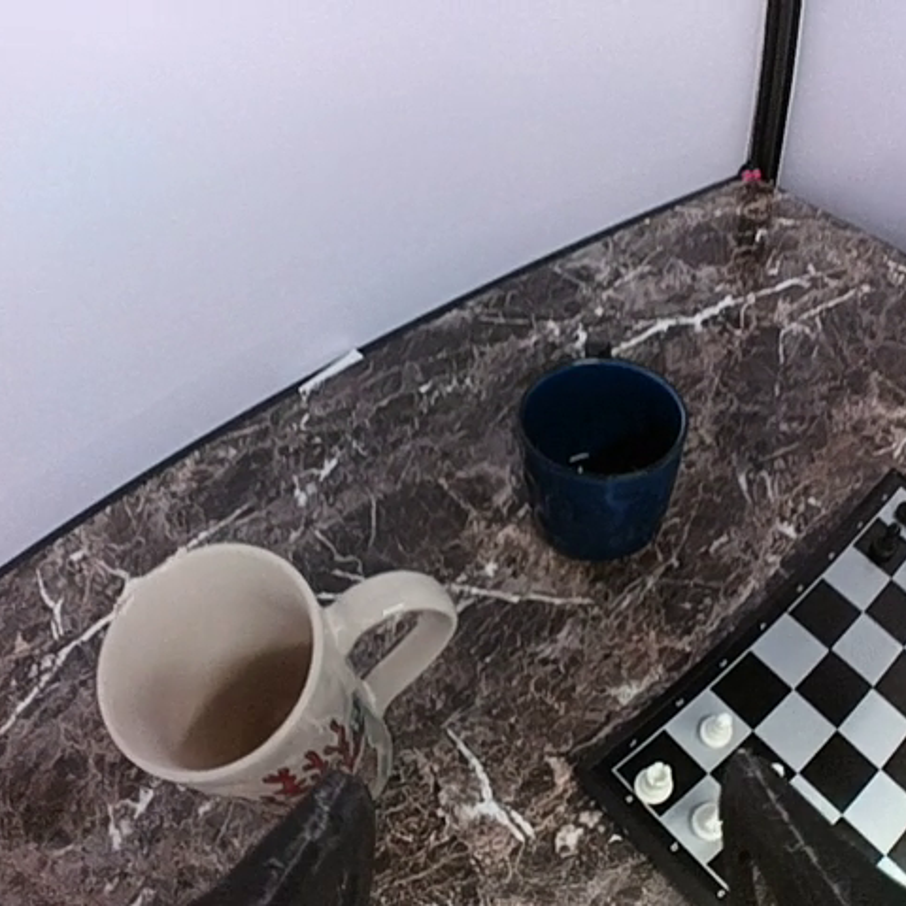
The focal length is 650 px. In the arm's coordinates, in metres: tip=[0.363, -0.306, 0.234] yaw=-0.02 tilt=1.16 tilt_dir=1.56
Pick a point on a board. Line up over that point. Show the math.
Board: at (844, 680)
Where the gripper would land: (559, 891)
Error right in the image ≈ 0.150 m
Error up in the image ≈ 0.091 m
Image right, in the arm's axes = (cos(yaw), sin(yaw)) = (cos(-0.02), sin(-0.02)) = (1.000, -0.020)
Image up, in the arm's axes = (-sin(yaw), cos(yaw)) = (0.020, 1.000)
Move = error right * image right + error up * image up = 0.150 * (1.000, -0.020) + 0.091 * (0.020, 1.000) = (0.152, 0.088) m
New position = tip + move = (0.363, -0.306) + (0.152, 0.088) = (0.515, -0.218) m
Length of the move = sqrt(0.152^2 + 0.088^2) = 0.176 m
Lined up before moving (within 0.02 m)? 0.176 >= 0.02, so no
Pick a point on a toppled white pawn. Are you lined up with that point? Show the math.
Toppled white pawn: at (652, 784)
Where the gripper would land: (559, 891)
Error right in the image ≈ 0.043 m
Error up in the image ≈ 0.047 m
Image right, in the arm's axes = (cos(yaw), sin(yaw)) = (cos(-0.02), sin(-0.02)) = (1.000, -0.020)
Image up, in the arm's axes = (-sin(yaw), cos(yaw)) = (0.020, 1.000)
Move = error right * image right + error up * image up = 0.043 * (1.000, -0.020) + 0.047 * (0.020, 1.000) = (0.044, 0.046) m
New position = tip + move = (0.363, -0.306) + (0.044, 0.046) = (0.407, -0.260) m
Length of the move = sqrt(0.044^2 + 0.046^2) = 0.064 m
Lined up (within 0.02 m)? 0.064 >= 0.02, so no
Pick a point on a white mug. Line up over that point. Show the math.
White mug: at (229, 687)
Where the gripper would land: (559, 891)
Error right in the image ≈ -0.152 m
Error up in the image ≈ 0.078 m
Image right, in the arm's axes = (cos(yaw), sin(yaw)) = (cos(-0.02), sin(-0.02)) = (1.000, -0.020)
Image up, in the arm's axes = (-sin(yaw), cos(yaw)) = (0.020, 1.000)
Move = error right * image right + error up * image up = -0.152 * (1.000, -0.020) + 0.078 * (0.020, 1.000) = (-0.150, 0.081) m
New position = tip + move = (0.363, -0.306) + (-0.150, 0.081) = (0.213, -0.225) m
Length of the move = sqrt((-0.150)^2 + 0.081^2) = 0.170 m
Lined up before moving (within 0.02 m)? 0.170 >= 0.02, so no
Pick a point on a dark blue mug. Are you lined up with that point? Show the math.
Dark blue mug: at (601, 419)
Where the gripper would land: (559, 891)
Error right in the image ≈ 0.032 m
Error up in the image ≈ 0.253 m
Image right, in the arm's axes = (cos(yaw), sin(yaw)) = (cos(-0.02), sin(-0.02)) = (1.000, -0.020)
Image up, in the arm's axes = (-sin(yaw), cos(yaw)) = (0.020, 1.000)
Move = error right * image right + error up * image up = 0.032 * (1.000, -0.020) + 0.253 * (0.020, 1.000) = (0.037, 0.252) m
New position = tip + move = (0.363, -0.306) + (0.037, 0.252) = (0.400, -0.054) m
Length of the move = sqrt(0.037^2 + 0.252^2) = 0.255 m
Lined up (within 0.02 m)? 0.255 >= 0.02, so no
